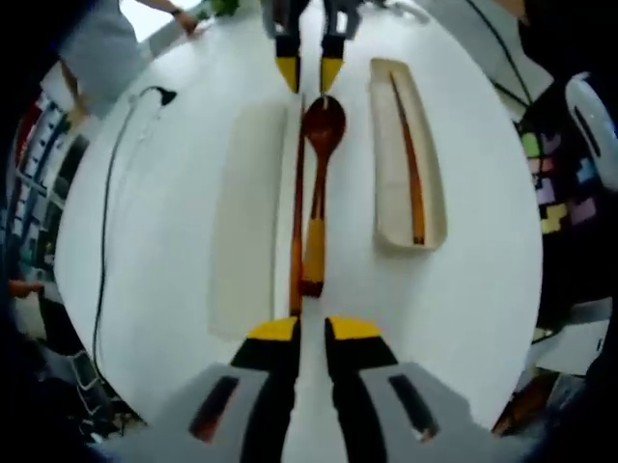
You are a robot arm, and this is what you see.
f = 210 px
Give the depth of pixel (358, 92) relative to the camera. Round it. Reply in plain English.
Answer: The camera sees pixel (358, 92) at a depth of 19cm.
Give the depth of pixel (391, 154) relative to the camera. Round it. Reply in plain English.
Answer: The camera sees pixel (391, 154) at a depth of 16cm.
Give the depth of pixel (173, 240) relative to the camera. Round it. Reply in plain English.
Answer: The camera sees pixel (173, 240) at a depth of 17cm.
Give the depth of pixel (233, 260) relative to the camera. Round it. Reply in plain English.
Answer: The camera sees pixel (233, 260) at a depth of 15cm.
